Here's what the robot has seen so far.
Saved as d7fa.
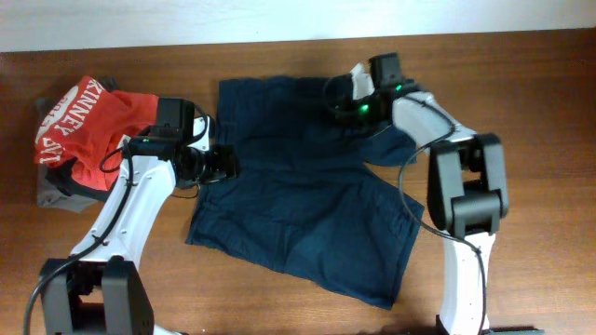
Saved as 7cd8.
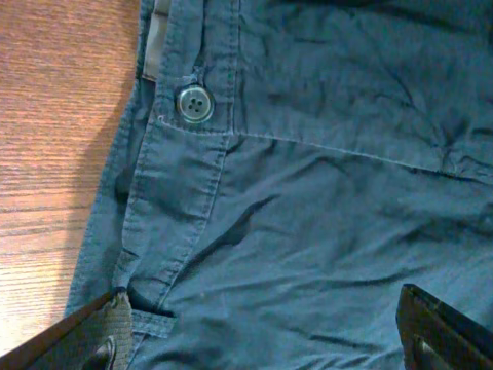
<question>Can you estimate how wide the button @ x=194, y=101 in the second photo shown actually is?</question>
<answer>The button @ x=194, y=101 in the second photo shown measures 1.8 cm across.</answer>
